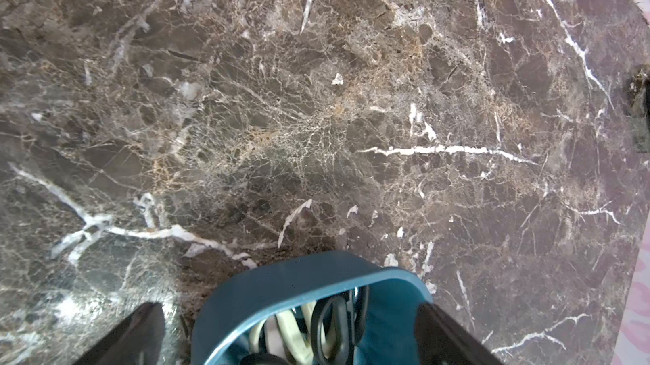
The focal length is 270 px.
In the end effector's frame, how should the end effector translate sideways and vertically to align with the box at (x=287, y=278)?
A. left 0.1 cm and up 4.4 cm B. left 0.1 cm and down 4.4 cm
B
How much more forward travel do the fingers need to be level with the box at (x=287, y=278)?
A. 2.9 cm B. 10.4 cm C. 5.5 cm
C
